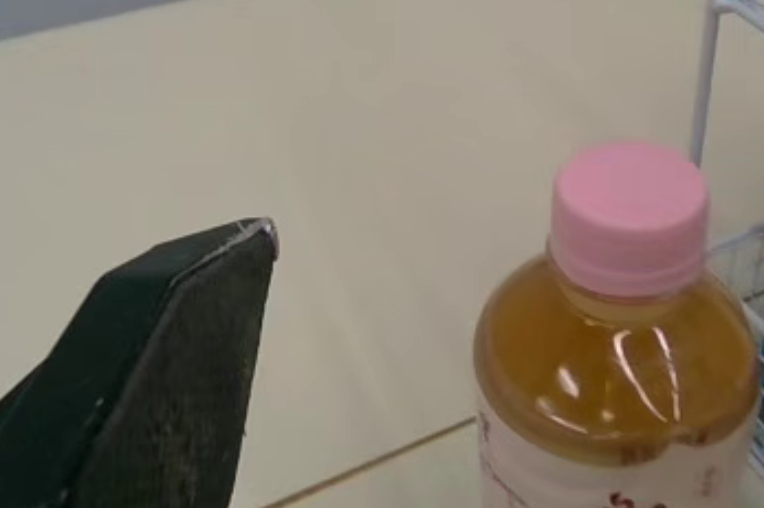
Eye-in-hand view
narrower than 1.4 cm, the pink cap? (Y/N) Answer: N
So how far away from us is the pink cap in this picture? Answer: 15.6 cm
